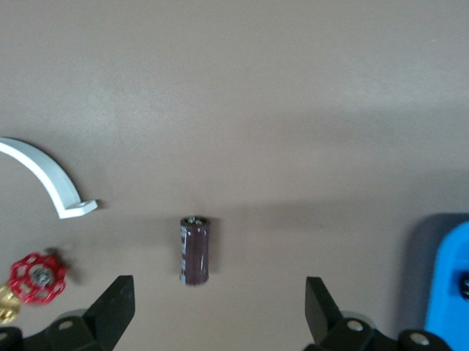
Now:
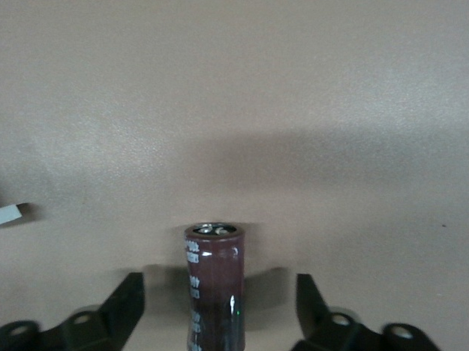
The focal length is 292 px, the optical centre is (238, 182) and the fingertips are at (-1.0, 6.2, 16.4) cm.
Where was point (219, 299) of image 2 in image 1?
[195, 255]
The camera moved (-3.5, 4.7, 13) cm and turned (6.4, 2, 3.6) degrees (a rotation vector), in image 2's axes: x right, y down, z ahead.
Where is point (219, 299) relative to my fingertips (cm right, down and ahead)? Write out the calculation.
In image 1: (195, 255)
Lens distortion: small
Corrected for the turn = (195, 255) rotated by (-6.4, -2, -3.6) degrees = (189, 294)
Shift in x = 189 − 219 = -30 px
Pixels from centre = 189 − 238 = -49 px
Depth = (focal length × move right − pixels from centre × move ahead) ÷ shift = (292 × (-3.5) − (-49) × 13) ÷ (-30) = (-1022 − (-637)) ÷ (-30) = -385 ÷ (-30) = 12.8 cm
Right of the camera = (x − centre x) × depth ÷ focal length = (219 − 238) × 12.8 ÷ 292 = -0.8 cm
Down from the camera = (y − centre y) × depth ÷ focal length = (299 − 182) × 12.8 ÷ 292 = 5.1 cm
Offset = (right, down, depth) − fingertips = (-0.8, 5.1, 12.8) − (-1.0, 6.2, 16.4) = (0.2, -1.1, -3.6) cm
Would closing now pinch that exact spot? maybe
